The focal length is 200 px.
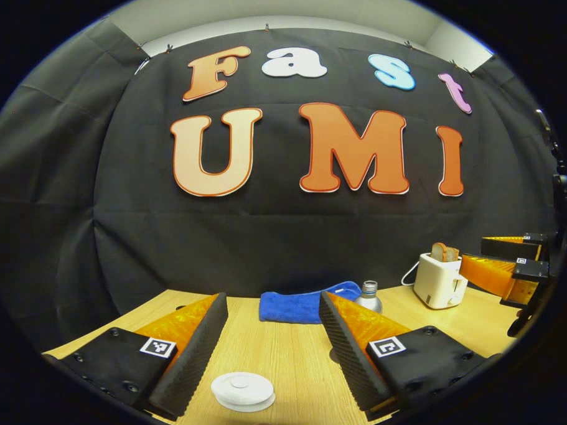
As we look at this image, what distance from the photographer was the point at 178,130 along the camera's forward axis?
22.18 inches

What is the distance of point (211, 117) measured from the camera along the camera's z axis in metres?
0.562

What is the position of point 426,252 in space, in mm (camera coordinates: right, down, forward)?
(525, 166, 579)

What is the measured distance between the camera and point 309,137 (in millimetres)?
554

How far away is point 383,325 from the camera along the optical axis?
0.087m

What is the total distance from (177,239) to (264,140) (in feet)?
1.494

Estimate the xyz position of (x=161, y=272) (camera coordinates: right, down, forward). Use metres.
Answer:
(-0.437, 0.248, 0.593)

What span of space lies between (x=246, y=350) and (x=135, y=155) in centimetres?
77.0

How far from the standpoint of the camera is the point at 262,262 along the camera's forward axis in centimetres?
60.4

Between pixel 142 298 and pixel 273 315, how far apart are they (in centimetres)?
53.5

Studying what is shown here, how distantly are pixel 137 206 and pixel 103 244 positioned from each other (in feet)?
0.762

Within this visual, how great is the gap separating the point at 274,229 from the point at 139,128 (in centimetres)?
66.9

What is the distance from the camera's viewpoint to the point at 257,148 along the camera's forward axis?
56.5cm

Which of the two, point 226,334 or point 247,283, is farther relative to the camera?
point 247,283

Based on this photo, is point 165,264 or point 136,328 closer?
point 136,328

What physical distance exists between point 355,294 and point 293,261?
0.238 metres

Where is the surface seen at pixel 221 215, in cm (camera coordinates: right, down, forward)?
(-18.7, 1.1, 58.4)

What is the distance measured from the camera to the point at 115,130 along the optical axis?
0.507 meters

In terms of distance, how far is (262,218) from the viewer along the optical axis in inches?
23.09

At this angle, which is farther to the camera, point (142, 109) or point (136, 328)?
point (142, 109)

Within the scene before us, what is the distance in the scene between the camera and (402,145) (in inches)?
20.99
